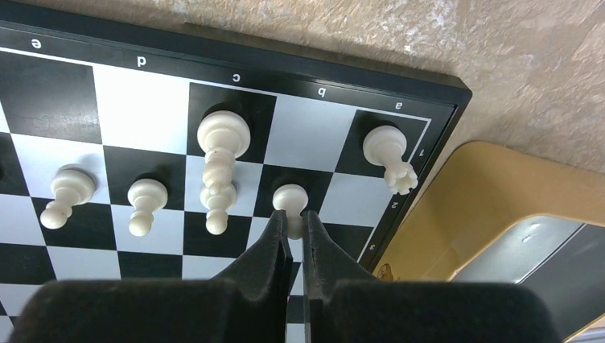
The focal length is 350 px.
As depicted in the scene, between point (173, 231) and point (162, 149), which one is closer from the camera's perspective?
point (162, 149)

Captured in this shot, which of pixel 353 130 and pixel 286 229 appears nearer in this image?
pixel 286 229

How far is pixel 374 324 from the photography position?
0.031 metres

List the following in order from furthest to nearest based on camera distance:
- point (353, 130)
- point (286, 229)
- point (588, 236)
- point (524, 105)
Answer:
point (588, 236) → point (524, 105) → point (353, 130) → point (286, 229)

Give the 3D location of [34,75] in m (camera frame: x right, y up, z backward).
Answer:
(-0.090, 0.032, -0.116)

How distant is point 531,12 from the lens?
5.46 inches

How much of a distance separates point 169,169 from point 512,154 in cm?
16.0

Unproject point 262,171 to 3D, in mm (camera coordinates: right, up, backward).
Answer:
(-17, 0, -150)

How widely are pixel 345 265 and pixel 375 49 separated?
0.092 meters

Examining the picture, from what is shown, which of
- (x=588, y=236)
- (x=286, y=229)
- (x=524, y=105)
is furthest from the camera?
(x=588, y=236)

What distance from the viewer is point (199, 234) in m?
0.170

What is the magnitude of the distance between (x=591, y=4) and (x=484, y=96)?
0.049m

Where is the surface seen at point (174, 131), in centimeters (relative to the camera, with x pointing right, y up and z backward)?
(-4.9, 1.5, -13.4)

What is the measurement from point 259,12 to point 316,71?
0.098 ft

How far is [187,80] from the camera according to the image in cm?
12.3

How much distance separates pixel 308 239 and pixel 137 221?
77 millimetres

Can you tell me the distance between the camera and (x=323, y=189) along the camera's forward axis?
16.1 cm

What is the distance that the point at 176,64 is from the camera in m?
0.119

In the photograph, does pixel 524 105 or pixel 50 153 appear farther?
pixel 524 105

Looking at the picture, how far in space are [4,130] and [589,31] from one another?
0.766 ft

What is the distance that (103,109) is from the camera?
12.6 centimetres

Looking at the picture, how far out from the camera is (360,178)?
15.9cm

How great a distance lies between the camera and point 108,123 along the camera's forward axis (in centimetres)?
12.9
